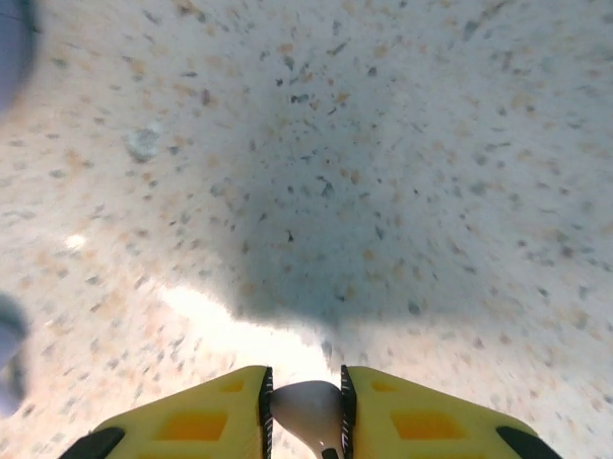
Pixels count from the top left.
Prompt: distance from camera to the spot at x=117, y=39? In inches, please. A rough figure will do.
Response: approximately 4 in

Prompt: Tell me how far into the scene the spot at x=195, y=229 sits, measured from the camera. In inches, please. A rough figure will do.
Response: approximately 4 in

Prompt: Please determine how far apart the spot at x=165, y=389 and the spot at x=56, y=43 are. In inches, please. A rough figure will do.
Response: approximately 4 in

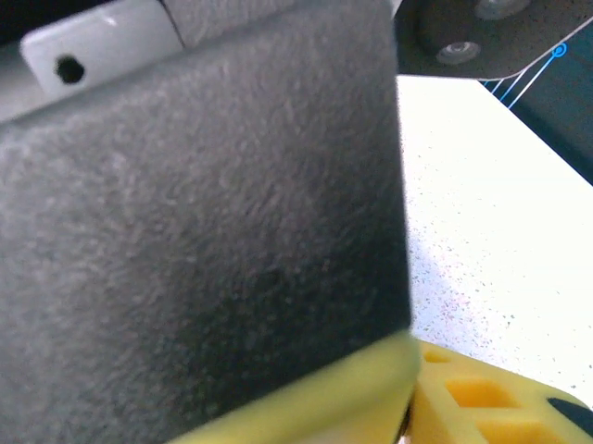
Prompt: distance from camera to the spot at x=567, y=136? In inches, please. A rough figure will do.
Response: approximately 20 in

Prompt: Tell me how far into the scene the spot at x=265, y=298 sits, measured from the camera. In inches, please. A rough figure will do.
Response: approximately 2 in

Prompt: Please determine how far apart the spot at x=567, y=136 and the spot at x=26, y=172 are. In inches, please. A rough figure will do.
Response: approximately 25 in

